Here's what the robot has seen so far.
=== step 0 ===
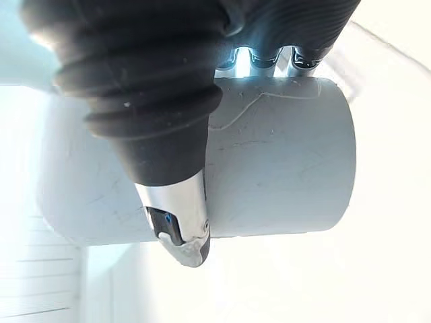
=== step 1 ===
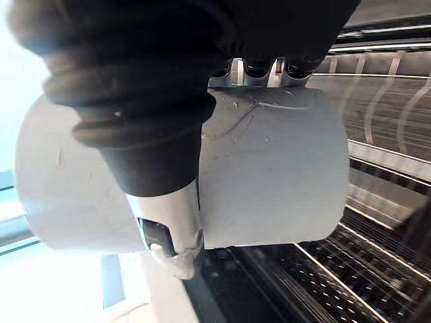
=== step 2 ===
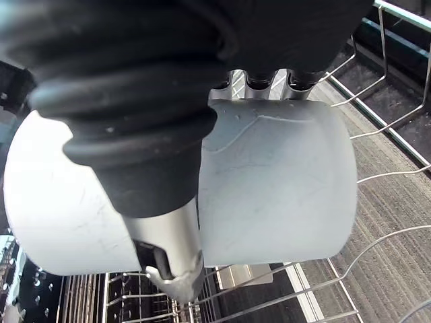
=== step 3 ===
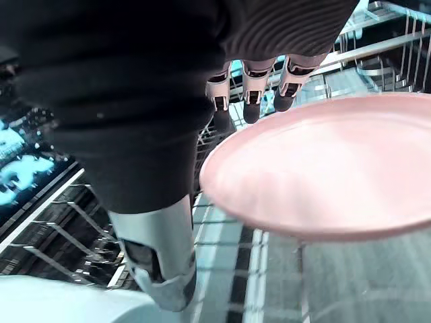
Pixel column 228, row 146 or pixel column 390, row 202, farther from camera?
pixel column 228, row 146
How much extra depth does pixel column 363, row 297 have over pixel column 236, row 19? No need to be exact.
0.10 m
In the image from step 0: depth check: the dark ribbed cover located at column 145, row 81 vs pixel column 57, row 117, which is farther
pixel column 57, row 117
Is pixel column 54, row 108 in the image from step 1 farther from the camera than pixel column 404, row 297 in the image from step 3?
no
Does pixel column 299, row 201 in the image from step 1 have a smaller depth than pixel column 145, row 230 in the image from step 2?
no
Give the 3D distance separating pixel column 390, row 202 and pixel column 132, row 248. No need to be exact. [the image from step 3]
0.11 m
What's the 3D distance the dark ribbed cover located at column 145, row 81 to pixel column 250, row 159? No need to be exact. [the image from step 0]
0.05 m
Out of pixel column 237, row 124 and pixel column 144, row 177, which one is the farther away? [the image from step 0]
pixel column 237, row 124
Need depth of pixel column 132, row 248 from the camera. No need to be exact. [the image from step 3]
0.09 m
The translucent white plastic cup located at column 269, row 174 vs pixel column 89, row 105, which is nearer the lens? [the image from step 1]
pixel column 89, row 105
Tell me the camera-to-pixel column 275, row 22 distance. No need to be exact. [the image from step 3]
0.07 m
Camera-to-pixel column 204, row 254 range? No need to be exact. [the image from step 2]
0.09 m
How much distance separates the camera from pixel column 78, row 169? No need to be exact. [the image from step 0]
0.09 m
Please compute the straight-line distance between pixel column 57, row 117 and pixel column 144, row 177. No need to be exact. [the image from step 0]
0.06 m
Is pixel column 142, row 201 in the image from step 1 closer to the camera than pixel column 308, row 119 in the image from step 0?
yes
